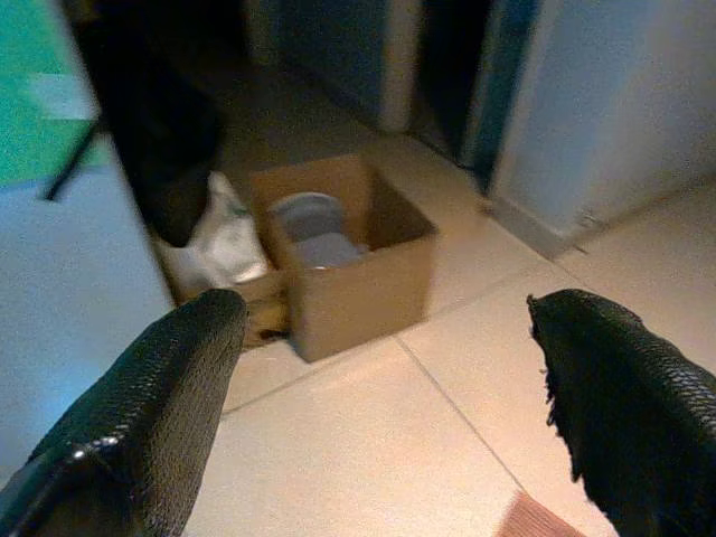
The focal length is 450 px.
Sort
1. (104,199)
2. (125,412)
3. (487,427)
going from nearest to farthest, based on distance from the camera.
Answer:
(125,412) < (104,199) < (487,427)

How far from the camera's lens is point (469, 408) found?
90.5 centimetres

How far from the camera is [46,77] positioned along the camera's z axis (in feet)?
1.423

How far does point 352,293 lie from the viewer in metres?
0.897

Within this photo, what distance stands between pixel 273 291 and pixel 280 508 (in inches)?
15.51

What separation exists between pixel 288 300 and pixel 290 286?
0.151 feet

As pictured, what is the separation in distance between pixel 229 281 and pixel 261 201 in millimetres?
208

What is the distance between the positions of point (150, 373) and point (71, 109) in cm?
50.2

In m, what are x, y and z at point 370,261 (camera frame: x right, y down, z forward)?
(0.023, -0.004, 0.866)

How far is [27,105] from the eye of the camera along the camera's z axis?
1.442 ft

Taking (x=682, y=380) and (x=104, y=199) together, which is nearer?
(x=682, y=380)

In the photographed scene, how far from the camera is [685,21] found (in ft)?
3.024

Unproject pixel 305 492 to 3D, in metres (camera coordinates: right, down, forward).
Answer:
(-0.092, 0.401, 0.790)

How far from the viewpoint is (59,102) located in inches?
17.72

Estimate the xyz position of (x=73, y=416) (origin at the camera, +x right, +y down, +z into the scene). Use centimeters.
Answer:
(-3.8, 2.0, 6.0)

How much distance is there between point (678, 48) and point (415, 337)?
833mm

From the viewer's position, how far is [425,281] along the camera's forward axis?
966 mm

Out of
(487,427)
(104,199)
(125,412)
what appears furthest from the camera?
(487,427)

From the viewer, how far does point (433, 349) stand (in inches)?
39.78

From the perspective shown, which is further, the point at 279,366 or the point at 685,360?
the point at 279,366

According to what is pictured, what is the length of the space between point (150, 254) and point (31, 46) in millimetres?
277

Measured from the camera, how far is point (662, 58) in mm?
955

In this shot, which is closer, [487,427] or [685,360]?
[685,360]
